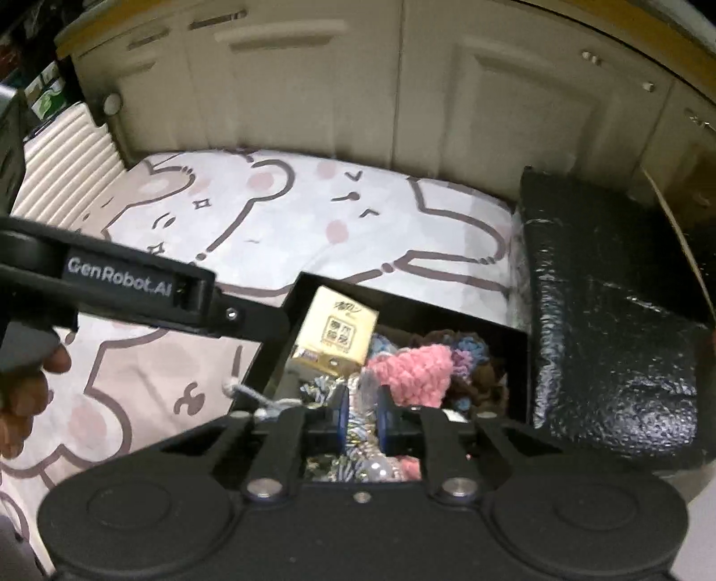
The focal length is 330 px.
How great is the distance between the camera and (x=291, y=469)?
0.201 feet

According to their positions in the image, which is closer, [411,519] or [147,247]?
[411,519]

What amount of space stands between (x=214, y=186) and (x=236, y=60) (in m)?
0.21

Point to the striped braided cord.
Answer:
(358,425)

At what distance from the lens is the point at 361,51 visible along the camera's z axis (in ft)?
1.09

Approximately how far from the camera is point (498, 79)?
311 mm

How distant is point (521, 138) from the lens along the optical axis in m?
0.37

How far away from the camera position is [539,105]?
317 mm

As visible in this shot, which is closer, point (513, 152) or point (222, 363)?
point (222, 363)

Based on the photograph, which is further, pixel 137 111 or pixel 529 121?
pixel 137 111

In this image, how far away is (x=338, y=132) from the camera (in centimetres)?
45.2

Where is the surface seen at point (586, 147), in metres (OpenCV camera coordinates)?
(0.296, -0.218, 0.333)

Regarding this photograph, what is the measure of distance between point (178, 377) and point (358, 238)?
25.4 centimetres

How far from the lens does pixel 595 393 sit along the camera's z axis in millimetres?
207

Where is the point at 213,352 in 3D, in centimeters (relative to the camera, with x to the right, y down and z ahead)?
(-14.6, 4.1, 29.6)

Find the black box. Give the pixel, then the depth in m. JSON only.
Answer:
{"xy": [405, 303], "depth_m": 0.268}

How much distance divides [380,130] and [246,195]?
0.21 m

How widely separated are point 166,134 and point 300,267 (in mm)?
479

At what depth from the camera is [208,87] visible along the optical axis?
42.0cm
